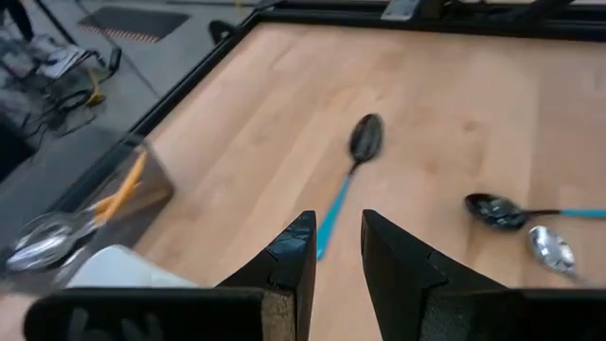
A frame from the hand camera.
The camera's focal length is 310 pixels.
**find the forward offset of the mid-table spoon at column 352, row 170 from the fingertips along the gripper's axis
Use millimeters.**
268 mm

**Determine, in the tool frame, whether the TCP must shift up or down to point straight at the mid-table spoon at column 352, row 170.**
Down

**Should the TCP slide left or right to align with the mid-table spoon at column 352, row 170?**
Right

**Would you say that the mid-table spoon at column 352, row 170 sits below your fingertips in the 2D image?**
No

